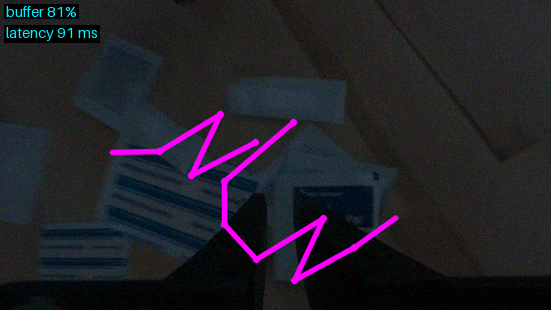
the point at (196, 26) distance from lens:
19 cm
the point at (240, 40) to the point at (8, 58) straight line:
16 cm
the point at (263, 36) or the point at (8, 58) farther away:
The point at (8, 58)
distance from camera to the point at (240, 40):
18 cm
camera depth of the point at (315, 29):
18 cm
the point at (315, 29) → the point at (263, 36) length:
3 cm
